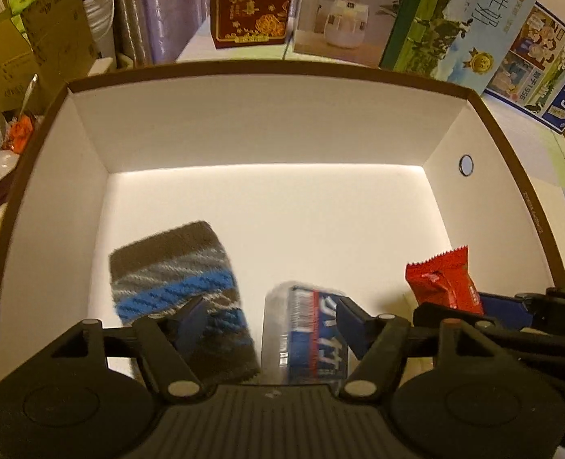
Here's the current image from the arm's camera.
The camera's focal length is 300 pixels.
Give the 3D distance separating point (213, 307) and point (366, 274).
a) 30 millimeters
b) 127 millimeters
c) 62 millimeters
d) 15 millimeters
-> b
Along the viewing direction, how far away is point (71, 183)?
a) 183 millimeters
b) 638 millimeters
c) 1192 millimeters
d) 341 millimeters
-> a
Which is at a greater distance from the camera, point (117, 349) or point (337, 65)?
a) point (337, 65)
b) point (117, 349)
-> a
From this vantage point, how far off is point (257, 74)?
a) 188 millimeters
b) 513 millimeters
c) 310 millimeters
d) 113 millimeters
-> a
